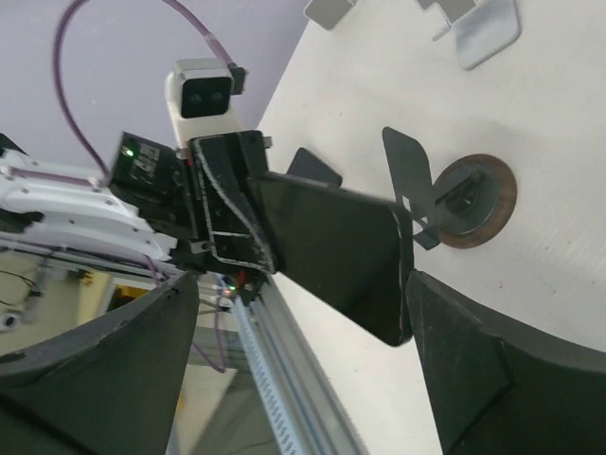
> Which of the spot at pixel (595, 149) and the spot at pixel (65, 208) is at the greater distance from the camera?
the spot at pixel (65, 208)
> Which of the spot at pixel (179, 378) and the spot at pixel (121, 238) is at the greater distance from the camera?
the spot at pixel (121, 238)
> Which of the spot at pixel (380, 49) and the spot at pixel (389, 218) is at the greater distance from the camera?
the spot at pixel (380, 49)
